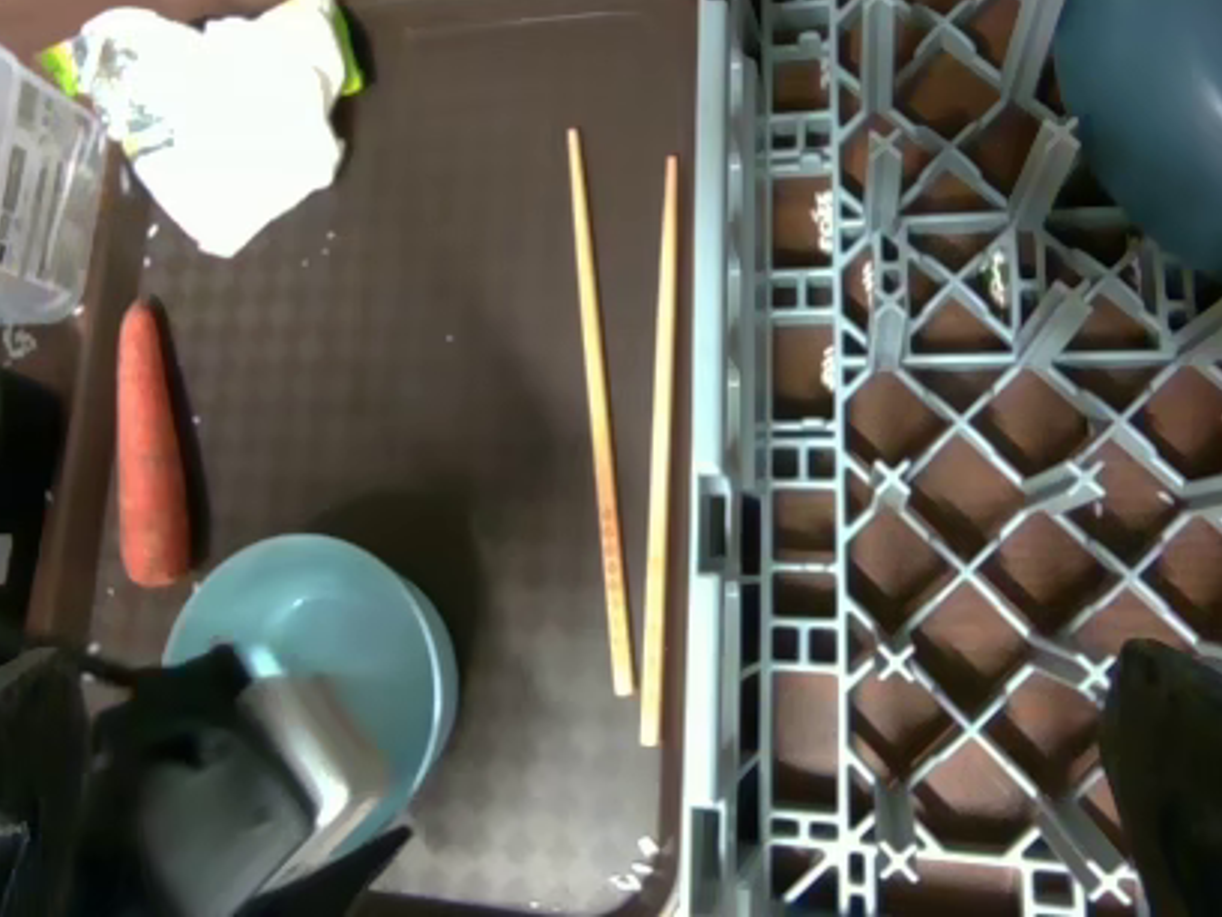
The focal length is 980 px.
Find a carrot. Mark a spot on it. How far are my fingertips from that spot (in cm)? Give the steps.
Where the fingertips would meet: at (605, 730), depth ~ 9.5 cm
Carrot: at (154, 516), depth ~ 42.3 cm
Forward = object depth - fingertip depth = 42.3 - 9.5 = 32.8 cm
Right of the fingertips ~ -19.8 cm
Down from the fingertips ~ 2.8 cm
Distance = sqrt(forward**2 + right**2 + down**2) = sqrt(32.8**2 + (-19.8)**2 + 2.8**2) = 38.4 cm
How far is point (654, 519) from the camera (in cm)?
38.4
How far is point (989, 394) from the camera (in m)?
0.352
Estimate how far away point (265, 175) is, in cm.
45.4
